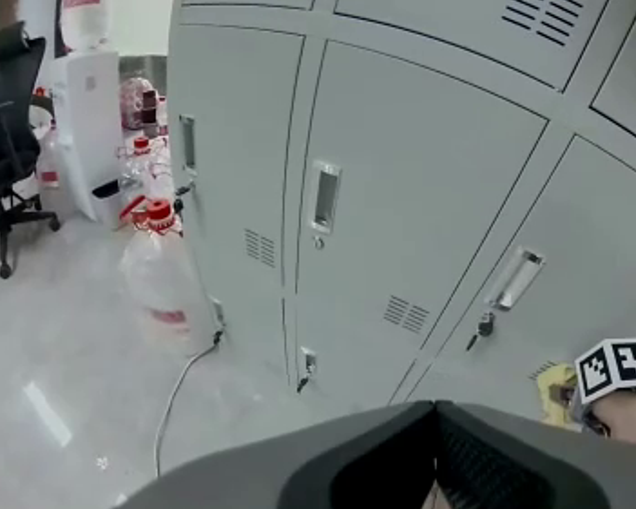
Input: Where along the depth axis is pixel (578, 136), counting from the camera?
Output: 17.9 centimeters
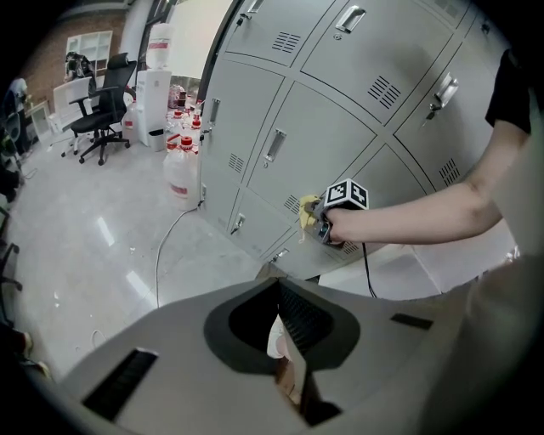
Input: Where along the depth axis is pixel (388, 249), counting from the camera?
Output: 38.1 centimeters
